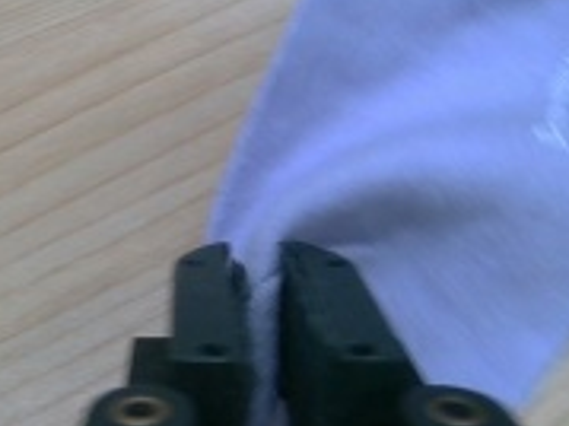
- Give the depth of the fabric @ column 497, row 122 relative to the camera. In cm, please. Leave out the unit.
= 13.6
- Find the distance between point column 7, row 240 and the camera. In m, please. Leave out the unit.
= 0.135
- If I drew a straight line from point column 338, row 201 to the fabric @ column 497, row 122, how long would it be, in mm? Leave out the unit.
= 37
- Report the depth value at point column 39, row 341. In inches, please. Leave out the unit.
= 4.9
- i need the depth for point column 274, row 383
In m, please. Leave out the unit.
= 0.097
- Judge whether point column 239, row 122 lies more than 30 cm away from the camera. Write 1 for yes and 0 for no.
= 0
